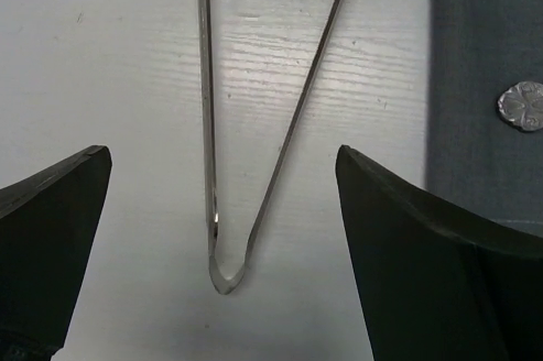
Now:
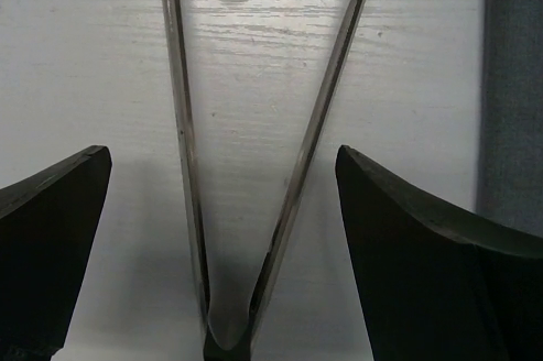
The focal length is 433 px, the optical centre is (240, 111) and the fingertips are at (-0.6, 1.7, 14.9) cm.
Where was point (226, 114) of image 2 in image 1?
[238, 96]
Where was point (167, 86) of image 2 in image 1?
[197, 76]
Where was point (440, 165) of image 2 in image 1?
[398, 141]
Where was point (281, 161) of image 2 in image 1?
[276, 132]
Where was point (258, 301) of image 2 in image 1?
[252, 240]
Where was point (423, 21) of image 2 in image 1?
[386, 34]
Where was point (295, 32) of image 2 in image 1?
[292, 39]
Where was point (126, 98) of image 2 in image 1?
[166, 83]
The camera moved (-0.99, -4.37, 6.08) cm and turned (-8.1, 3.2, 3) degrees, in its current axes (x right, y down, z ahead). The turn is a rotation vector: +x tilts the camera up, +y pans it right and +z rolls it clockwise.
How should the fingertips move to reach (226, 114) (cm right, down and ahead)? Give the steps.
Same point in image 1: (238, 96)
Lens distortion: small
Corrected for the turn = (238, 96) rotated by (8.1, -3.2, -3) degrees = (211, 35)
Disparity in y = 35 - 114 = -79 px
Pixels from centre = 35 - 111 = -76 px
Depth = (focal length * move down - pixels from centre * move ahead) / disparity = (433 * (-4.37) - (-76) * 6.08) / (-79) = (-1892.21 - (-462.08)) / (-79) = -1430.13 / (-79) = 18.1 cm
Right of the camera = (x - centre x) * depth / focal length = (226 - 240) * 18.1 / 433 = -0.6 cm
Down from the camera = (y - centre y) * depth / focal length = (114 - 111) * 18.1 / 433 = 0.1 cm
From the fingertips = (right, down, depth) - fingertips = (-0.6, 0.1, 18.1) - (-0.6, 1.7, 14.9) = (0.0, -1.6, 3.2) cm
Between the fingers? no
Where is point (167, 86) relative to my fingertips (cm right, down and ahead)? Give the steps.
Same point in image 1: (197, 76)
Lens distortion: small
Corrected for the turn = (197, 76) rotated by (8.1, -3.2, -3) degrees = (168, 16)
Disparity in y = 16 - 86 = -70 px
Pixels from centre = 16 - 111 = -95 px
Depth = (focal length * move down - pixels from centre * move ahead) / disparity = (433 * (-4.37) - (-95) * 6.08) / (-70) = (-1892.21 - (-577.6)) / (-70) = -1314.61 / (-70) = 18.8 cm
Right of the camera = (x - centre x) * depth / focal length = (167 - 240) * 18.8 / 433 = -3.2 cm
Down from the camera = (y - centre y) * depth / focal length = (86 - 111) * 18.8 / 433 = -1.1 cm
From the fingertips = (right, down, depth) - fingertips = (-3.2, -1.1, 18.8) - (-0.6, 1.7, 14.9) = (-2.6, -2.8, 3.9) cm
Between the fingers? no
